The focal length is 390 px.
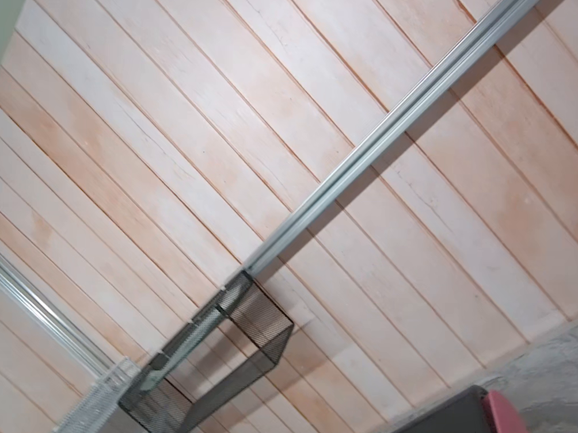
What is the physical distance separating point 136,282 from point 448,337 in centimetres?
61.7

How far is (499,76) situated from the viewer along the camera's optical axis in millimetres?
526

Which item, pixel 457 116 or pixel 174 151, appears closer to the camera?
pixel 457 116

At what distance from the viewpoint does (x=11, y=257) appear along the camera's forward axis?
0.877 meters

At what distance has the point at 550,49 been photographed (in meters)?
0.502

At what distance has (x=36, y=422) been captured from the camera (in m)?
0.703

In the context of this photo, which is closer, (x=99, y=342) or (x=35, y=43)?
(x=35, y=43)

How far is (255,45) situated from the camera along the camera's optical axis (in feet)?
2.011

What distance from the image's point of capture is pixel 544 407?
1.597 ft

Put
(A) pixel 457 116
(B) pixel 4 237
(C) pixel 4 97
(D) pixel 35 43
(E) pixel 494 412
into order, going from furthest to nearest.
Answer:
1. (B) pixel 4 237
2. (C) pixel 4 97
3. (D) pixel 35 43
4. (A) pixel 457 116
5. (E) pixel 494 412

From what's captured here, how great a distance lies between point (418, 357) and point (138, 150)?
0.618m

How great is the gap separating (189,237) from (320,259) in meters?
0.254

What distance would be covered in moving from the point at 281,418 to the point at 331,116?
59.3 centimetres

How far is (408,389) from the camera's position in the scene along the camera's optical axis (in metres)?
0.699

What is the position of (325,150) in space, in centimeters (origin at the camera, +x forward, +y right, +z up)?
(62.4, 5.7, 9.5)

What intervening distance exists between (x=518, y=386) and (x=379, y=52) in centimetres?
49.1

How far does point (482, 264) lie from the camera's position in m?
0.598

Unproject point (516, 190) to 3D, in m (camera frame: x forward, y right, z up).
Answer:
(0.557, 0.322, 0.032)

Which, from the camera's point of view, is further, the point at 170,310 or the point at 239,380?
the point at 170,310

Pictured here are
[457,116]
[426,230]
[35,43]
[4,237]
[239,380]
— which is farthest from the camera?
[4,237]

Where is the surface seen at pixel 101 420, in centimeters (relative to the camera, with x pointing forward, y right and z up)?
(68.6, -35.3, -35.7)

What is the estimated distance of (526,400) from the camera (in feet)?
1.700

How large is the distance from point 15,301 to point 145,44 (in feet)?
1.966
